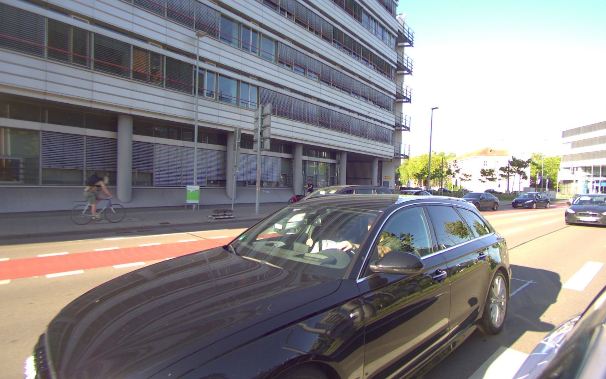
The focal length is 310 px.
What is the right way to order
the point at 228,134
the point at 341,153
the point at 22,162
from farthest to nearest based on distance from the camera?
1. the point at 341,153
2. the point at 228,134
3. the point at 22,162

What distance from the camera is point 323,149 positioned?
87.0 ft

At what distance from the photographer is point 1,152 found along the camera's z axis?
39.3ft

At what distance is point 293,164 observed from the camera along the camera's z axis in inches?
943

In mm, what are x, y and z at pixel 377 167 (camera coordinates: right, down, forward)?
(8024, -1770, 32137)

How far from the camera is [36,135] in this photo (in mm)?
12801

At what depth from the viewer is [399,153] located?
116 ft

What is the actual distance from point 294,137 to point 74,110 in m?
12.8

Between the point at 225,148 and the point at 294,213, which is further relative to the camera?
the point at 225,148

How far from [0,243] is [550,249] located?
13976 millimetres

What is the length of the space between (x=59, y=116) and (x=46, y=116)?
433mm

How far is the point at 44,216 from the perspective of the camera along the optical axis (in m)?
12.0

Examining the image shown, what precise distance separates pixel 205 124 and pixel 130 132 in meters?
3.73

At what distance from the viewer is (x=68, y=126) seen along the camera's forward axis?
13.3 meters

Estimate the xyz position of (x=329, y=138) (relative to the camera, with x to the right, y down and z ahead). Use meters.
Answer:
(2.42, -3.62, 24.96)

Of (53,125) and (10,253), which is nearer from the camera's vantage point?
(10,253)

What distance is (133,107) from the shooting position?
46.7 feet

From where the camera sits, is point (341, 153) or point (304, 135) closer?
point (304, 135)

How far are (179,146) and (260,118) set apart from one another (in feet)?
16.0

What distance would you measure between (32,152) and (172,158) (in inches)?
224

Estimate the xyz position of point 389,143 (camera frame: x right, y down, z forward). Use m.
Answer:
(9.48, -4.25, 32.85)

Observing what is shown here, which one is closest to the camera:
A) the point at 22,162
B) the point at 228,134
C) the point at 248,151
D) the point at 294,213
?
the point at 294,213

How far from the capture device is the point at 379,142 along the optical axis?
3124cm
